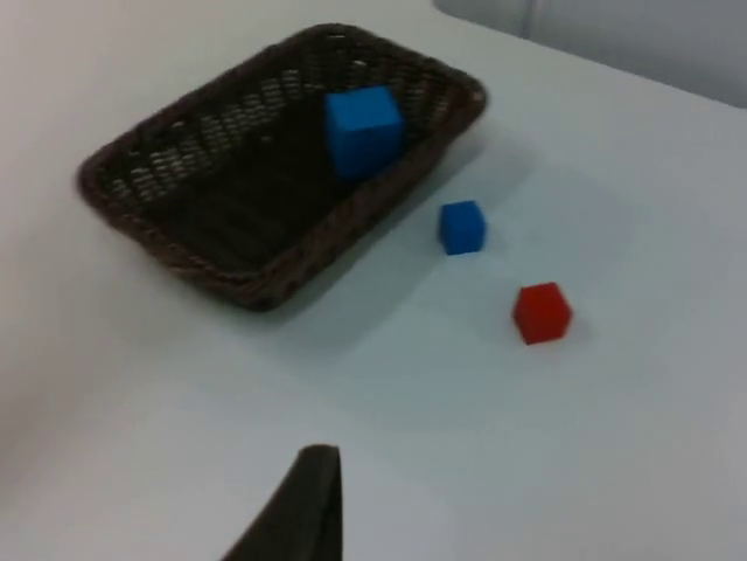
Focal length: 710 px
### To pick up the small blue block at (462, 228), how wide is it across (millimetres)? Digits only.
36

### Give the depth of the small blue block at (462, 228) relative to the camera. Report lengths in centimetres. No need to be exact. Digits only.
53

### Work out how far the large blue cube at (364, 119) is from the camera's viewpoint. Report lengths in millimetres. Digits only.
554

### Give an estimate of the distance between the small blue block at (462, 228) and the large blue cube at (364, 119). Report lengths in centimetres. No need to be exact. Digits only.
12

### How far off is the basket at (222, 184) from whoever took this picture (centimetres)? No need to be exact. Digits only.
59

